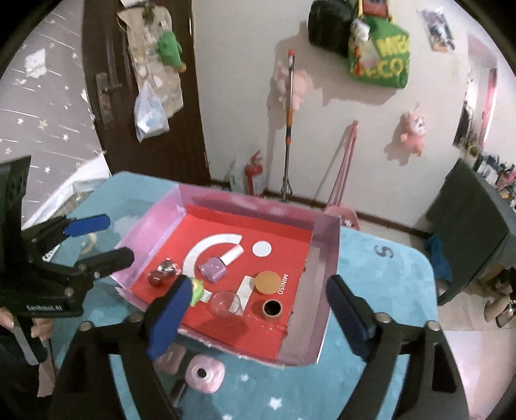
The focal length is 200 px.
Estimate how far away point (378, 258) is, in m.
0.312
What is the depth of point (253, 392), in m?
0.178
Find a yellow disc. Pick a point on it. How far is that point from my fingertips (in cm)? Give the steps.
Where the fingertips would meet: pixel (260, 278), depth ≈ 12.9 cm
Yellow disc: pixel (267, 282), depth ≈ 27.4 cm
Ahead = object depth − fingertip depth = 27.4 − 12.9 = 14.5 cm
Right of the fingertips ≈ 1.2 cm
Down from the fingertips ≈ 4.6 cm
Total distance = √(ahead² + right² + down²) = √(14.5² + 1.2² + 4.6²) = 15.3 cm
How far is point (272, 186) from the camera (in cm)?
149.8
